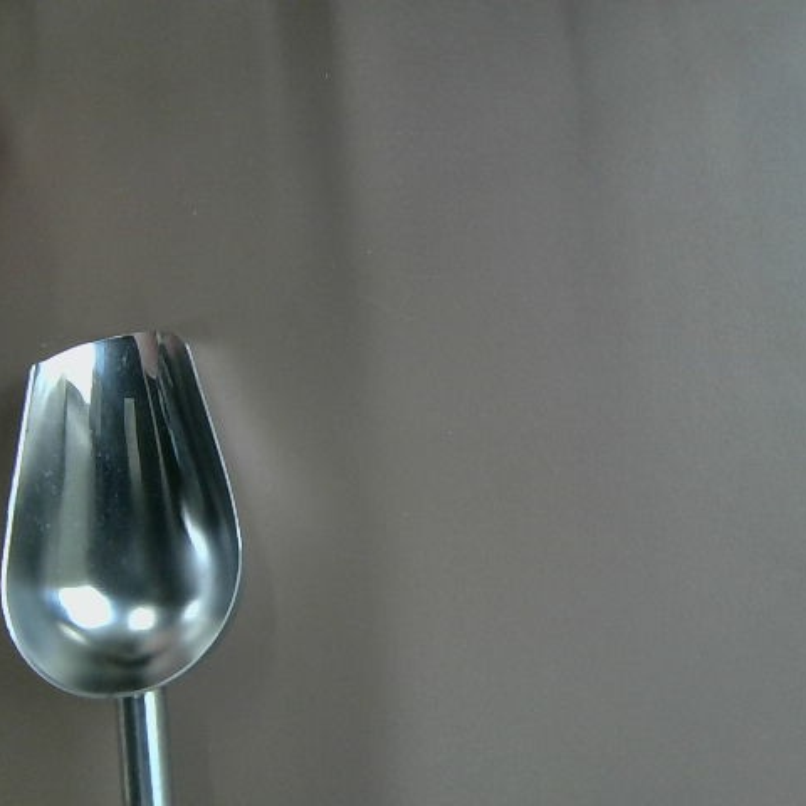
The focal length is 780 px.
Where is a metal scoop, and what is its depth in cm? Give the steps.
Position in the image: (120, 538)
Endpoints: (3, 554), (241, 578)
Size in the image = sqrt((241 - 3)^2 + (578 - 554)^2) = 239 px
Real size: about 9.8 cm
Distance from the camera = focal length * real size / size in the image = 780 * 9.8 / 239 = 32.0 cm
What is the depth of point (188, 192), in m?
0.34
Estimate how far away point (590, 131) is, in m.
0.33
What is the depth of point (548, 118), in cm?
33.6
